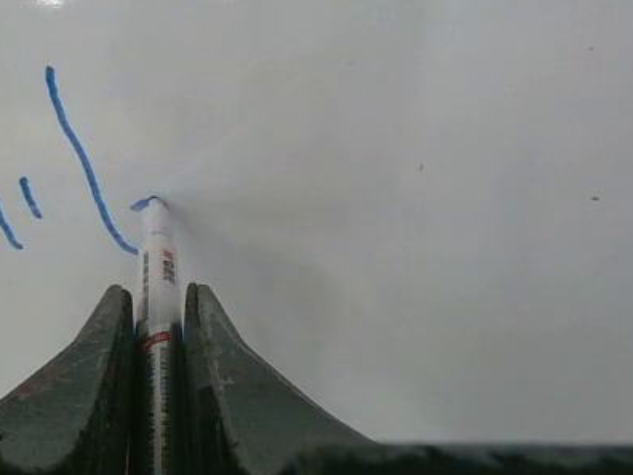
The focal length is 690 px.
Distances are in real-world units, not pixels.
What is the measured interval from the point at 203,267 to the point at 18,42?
0.088 m

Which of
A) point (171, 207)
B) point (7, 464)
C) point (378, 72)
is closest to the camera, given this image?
point (7, 464)

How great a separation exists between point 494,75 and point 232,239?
8.5 centimetres

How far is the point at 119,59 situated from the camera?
0.186 meters

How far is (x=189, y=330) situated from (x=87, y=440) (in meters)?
0.051

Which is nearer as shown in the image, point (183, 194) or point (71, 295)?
point (183, 194)

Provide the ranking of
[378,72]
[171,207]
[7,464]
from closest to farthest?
[7,464]
[378,72]
[171,207]

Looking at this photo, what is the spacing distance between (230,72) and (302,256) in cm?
6.0

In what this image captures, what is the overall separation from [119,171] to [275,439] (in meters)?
0.144

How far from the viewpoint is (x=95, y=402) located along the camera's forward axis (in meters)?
0.082

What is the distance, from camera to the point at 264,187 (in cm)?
20.2

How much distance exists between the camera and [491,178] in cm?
19.6

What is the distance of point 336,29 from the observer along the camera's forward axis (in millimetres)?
180

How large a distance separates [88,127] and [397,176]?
9.0 cm

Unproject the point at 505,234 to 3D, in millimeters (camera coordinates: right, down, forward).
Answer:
(51, -1, 204)

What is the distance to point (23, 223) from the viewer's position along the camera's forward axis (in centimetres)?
21.2

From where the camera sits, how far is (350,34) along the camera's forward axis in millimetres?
180

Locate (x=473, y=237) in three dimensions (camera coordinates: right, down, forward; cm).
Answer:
(4.3, 0.0, 20.4)

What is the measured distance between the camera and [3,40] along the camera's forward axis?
185 millimetres

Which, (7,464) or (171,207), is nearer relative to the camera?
(7,464)

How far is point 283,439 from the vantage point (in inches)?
2.98

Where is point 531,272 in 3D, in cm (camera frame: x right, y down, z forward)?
(5.9, 1.0, 20.8)

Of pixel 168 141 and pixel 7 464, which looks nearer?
pixel 7 464
